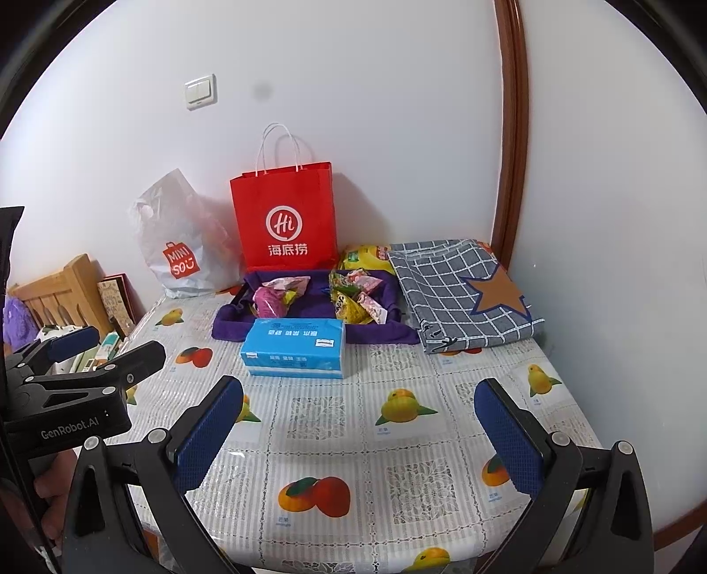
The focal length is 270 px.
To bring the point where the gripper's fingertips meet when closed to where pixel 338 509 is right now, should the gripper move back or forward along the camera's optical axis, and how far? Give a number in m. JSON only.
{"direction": "forward", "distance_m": 0.109}

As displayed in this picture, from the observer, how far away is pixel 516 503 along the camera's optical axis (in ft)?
0.707

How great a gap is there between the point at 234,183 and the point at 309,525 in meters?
0.622

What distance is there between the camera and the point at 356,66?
1.519 ft

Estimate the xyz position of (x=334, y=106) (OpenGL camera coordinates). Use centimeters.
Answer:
(-5.8, 45.7, -52.2)

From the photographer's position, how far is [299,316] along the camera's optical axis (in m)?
0.542

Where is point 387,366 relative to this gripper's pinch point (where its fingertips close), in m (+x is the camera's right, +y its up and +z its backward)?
(0.045, -0.070, -0.299)

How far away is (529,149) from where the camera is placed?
1.707 ft

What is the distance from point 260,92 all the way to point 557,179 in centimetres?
72.0

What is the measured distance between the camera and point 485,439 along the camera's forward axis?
30.0 centimetres

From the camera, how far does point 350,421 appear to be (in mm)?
342

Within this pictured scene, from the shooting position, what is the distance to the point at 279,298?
1.664 ft

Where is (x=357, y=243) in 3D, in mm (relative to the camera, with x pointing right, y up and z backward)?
(-5, 155, -733)

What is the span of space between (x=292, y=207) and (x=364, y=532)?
0.585m

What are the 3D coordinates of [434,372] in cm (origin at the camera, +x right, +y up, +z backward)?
(11.9, -11.5, -41.0)

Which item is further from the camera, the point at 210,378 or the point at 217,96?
the point at 217,96

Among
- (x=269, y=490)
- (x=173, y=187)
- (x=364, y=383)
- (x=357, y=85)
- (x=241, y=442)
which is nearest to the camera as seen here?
(x=269, y=490)

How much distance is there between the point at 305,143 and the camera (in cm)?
57.2

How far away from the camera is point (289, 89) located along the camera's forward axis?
487 millimetres

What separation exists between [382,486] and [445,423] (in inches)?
4.82

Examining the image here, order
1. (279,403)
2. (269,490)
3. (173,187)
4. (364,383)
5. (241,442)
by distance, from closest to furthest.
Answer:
1. (269,490)
2. (241,442)
3. (279,403)
4. (364,383)
5. (173,187)

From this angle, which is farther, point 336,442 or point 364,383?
point 364,383

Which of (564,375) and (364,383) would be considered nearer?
(364,383)

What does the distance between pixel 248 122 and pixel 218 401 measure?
0.679m

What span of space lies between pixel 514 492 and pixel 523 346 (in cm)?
29.1

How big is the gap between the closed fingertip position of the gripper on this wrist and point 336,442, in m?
0.234

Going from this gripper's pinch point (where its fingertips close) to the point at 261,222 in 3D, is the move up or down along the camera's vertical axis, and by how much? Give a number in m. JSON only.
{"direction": "up", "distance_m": 0.214}
